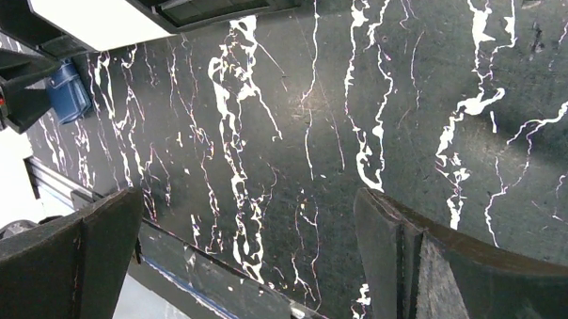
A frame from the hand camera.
Operator: You're trying to reach the blue cover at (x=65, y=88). Move left or right?
Robot: Left
Operator: How far is it, along the gripper's heading, from the fingertips to the blue cover?
Robot: 29.0 cm
